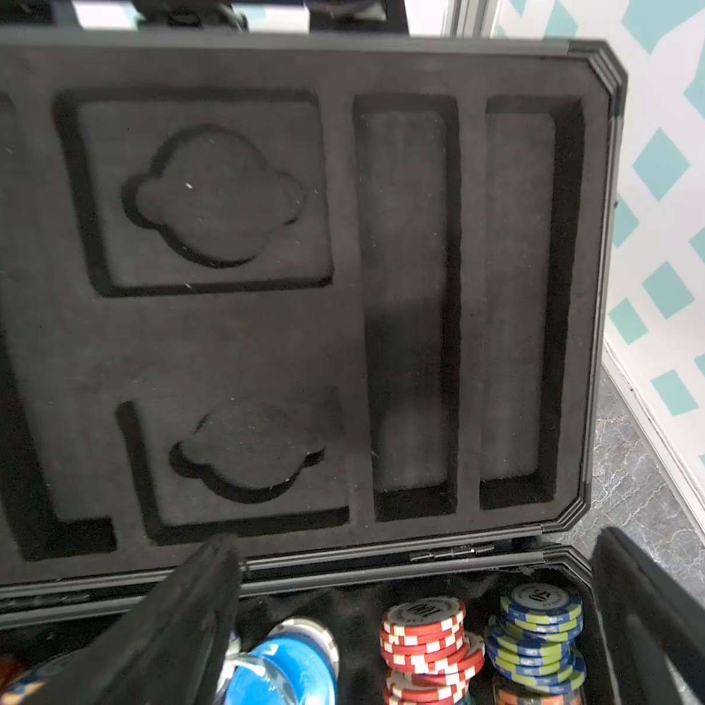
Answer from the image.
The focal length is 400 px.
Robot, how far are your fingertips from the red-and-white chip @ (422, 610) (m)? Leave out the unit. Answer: 0.120
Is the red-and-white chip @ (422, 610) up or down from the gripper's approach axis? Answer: down
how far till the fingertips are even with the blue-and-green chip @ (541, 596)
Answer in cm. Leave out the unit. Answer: 6.5
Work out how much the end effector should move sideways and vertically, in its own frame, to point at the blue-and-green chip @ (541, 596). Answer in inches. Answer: right 2.6, down 4.4
